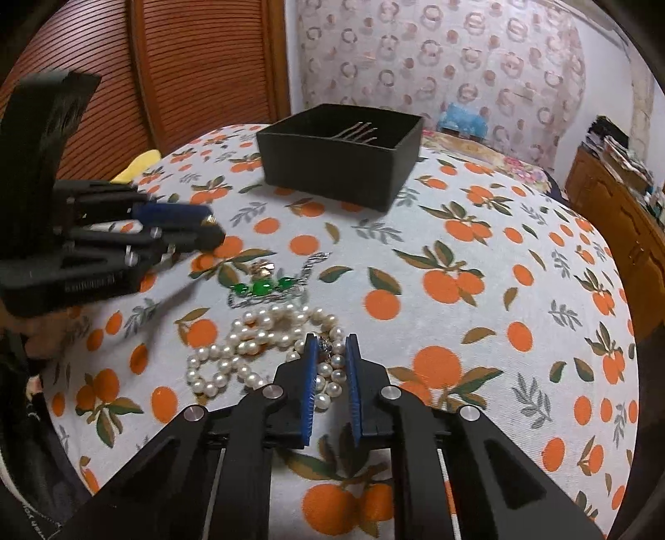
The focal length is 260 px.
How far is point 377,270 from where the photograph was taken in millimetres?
164

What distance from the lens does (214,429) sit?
61mm

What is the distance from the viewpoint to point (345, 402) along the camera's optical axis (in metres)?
0.113

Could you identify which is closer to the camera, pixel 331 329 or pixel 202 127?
pixel 331 329

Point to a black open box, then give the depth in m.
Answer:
(341, 166), 0.187 m

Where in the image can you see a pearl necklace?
(258,345)

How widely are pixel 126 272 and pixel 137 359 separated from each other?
0.074 meters

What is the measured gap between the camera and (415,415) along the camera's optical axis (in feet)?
0.219

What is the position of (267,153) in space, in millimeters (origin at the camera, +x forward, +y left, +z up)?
(209, 58, 115)

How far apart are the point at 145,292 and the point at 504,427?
9.84 inches

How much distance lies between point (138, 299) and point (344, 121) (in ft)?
0.940

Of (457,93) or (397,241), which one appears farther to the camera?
(457,93)

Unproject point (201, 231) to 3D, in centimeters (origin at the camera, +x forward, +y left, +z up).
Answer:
(14.1, 7.9, 3.0)

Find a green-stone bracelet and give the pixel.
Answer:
(266, 287)

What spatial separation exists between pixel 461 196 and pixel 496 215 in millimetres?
40

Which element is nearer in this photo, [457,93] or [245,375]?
[245,375]

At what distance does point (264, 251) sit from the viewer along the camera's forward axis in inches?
7.05

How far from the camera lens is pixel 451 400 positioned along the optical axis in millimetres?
109

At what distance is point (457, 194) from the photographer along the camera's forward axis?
223 mm

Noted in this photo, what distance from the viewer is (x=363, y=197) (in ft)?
0.655
